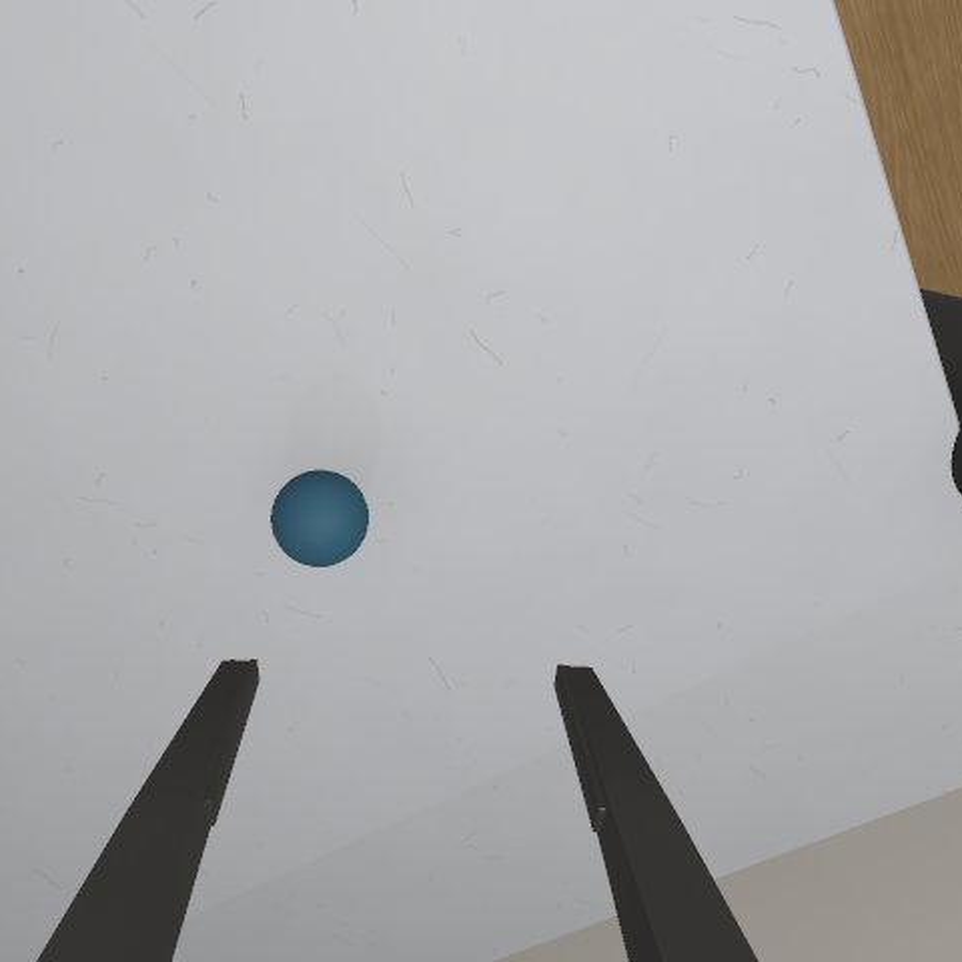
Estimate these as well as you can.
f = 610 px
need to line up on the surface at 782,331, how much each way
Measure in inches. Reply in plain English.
To aim the arm at the surface at 782,331, jog it 6.1 inches to the right and 1.4 inches up.

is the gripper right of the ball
yes

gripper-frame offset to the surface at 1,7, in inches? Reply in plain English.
The gripper-frame move from the fingertips to the surface at 1,7 is 5.4 inches to the left, 5.7 inches up and 6.0 inches forward.

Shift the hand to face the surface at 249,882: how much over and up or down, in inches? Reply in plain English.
The sideways and vertical offset from the gripper's axis to the surface at 249,882 is 4.5 inches to the left and 13.6 inches down.

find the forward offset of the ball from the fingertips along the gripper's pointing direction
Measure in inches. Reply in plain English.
The axial distance from the jaws to the ball is 4.6 inches.

